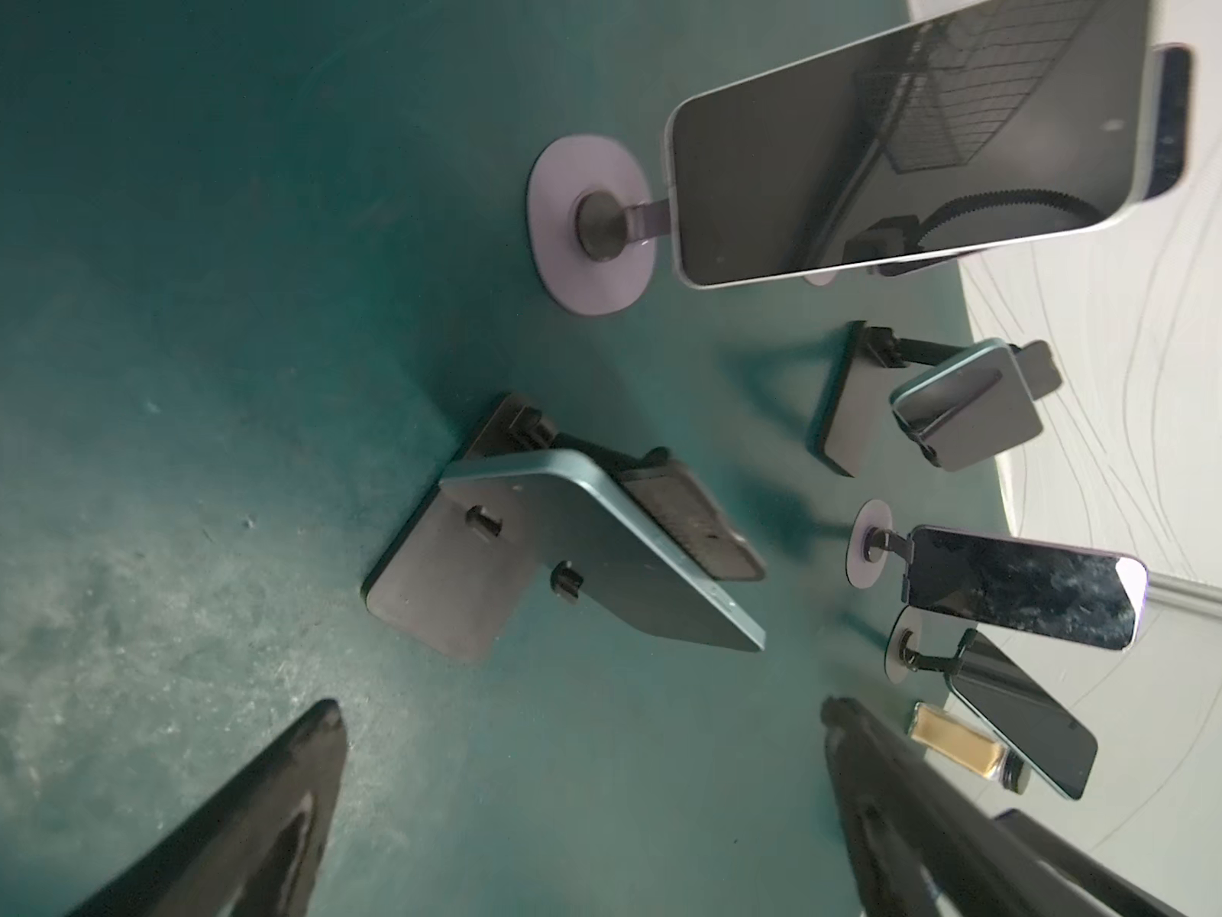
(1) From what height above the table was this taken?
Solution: about 23.0 cm
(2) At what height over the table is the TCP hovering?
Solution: about 16.1 cm
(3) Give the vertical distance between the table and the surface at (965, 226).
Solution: about 15.4 cm
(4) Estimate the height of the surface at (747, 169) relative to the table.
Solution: about 8.9 cm
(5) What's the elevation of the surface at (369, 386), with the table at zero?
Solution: about 0.0 cm
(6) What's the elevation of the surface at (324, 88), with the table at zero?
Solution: about 0.0 cm
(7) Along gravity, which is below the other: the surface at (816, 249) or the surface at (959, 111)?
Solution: the surface at (816, 249)
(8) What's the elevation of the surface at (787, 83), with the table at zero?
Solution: about 10.3 cm
